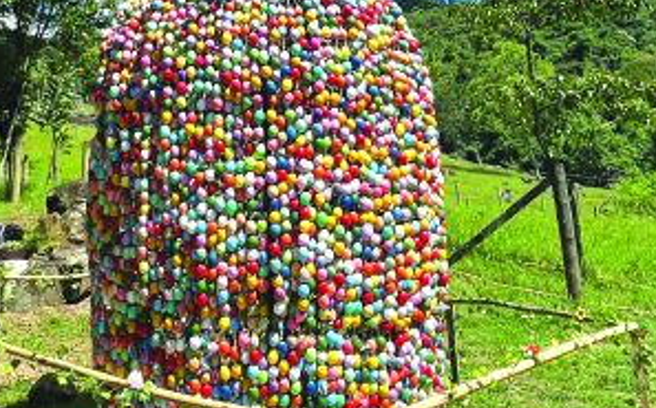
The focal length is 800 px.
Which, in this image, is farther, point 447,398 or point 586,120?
point 586,120

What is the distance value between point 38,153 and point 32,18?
15.3m

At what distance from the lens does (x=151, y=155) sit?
4738mm

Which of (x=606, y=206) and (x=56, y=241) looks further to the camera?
(x=606, y=206)

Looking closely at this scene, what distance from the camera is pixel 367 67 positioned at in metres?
4.96

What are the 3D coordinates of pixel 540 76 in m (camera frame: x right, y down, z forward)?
(3.49, -2.12, 13.96)

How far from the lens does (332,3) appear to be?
198 inches

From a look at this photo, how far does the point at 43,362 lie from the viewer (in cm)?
434

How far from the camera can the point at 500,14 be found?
45.7ft

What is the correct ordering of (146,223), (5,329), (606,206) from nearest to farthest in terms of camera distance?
1. (146,223)
2. (5,329)
3. (606,206)

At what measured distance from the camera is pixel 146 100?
4.83m

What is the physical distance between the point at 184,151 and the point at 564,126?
10931 mm

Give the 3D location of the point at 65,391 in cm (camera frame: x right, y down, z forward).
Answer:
(-233, 166, 681)

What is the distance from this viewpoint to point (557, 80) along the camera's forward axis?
13.9m

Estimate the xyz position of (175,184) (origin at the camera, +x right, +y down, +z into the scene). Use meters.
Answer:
(-0.90, -0.11, 4.64)

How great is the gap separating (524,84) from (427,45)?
45.7 metres

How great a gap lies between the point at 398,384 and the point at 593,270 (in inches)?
347

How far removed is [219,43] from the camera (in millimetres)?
4789

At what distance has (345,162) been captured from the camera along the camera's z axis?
4.73m

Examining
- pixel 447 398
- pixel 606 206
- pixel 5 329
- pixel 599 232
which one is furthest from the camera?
pixel 606 206

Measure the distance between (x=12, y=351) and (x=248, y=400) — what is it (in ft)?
4.56

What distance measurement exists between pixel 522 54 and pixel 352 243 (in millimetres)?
12150

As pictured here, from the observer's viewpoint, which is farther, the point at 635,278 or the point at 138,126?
the point at 635,278
